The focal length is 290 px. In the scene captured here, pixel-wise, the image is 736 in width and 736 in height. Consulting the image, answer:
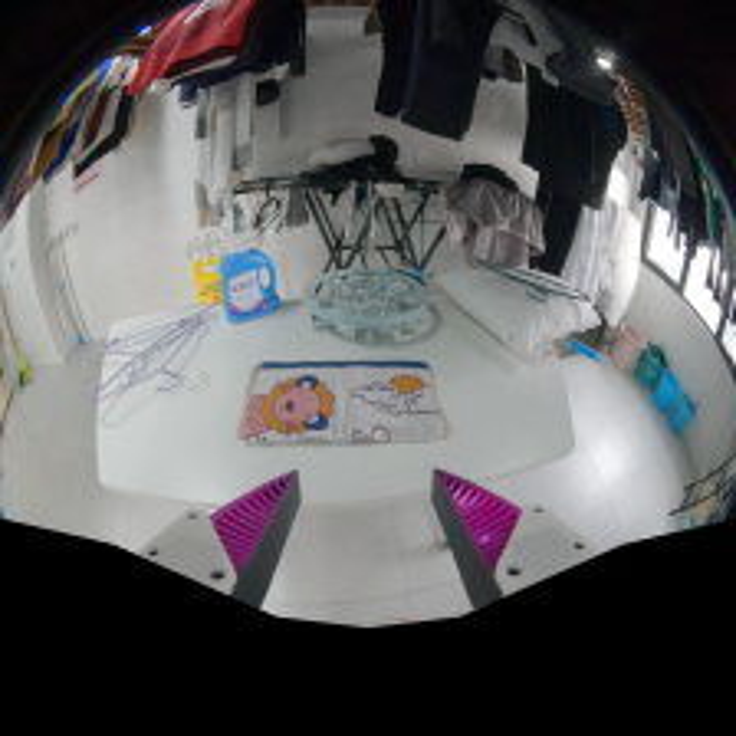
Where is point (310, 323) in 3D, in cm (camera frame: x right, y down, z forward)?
(-14.6, -10.9, 71.2)

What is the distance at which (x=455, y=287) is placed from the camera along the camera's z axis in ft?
2.451

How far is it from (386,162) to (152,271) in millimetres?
1685

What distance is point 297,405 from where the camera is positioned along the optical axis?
484 millimetres

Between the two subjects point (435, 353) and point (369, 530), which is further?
point (369, 530)

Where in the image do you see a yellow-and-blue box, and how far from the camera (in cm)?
(208, 284), 148.8 cm

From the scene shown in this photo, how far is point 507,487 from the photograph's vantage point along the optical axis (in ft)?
3.915

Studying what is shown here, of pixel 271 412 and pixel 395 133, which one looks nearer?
pixel 271 412

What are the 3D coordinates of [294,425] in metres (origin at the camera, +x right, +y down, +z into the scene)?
(-0.120, 0.095, 0.450)

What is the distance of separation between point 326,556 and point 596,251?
2323 mm

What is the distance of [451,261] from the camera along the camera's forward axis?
1.842 m

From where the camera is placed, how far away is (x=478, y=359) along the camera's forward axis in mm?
635

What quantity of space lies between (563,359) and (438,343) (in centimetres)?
204.6

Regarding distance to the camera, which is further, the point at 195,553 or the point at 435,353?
the point at 435,353

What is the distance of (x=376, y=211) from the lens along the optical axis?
3.718 ft

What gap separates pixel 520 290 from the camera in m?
0.640

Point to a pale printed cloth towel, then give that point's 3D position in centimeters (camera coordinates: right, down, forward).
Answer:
(340, 405), at (-4.9, 6.7, 49.1)

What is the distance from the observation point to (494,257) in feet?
4.082

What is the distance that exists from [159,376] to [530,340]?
850mm
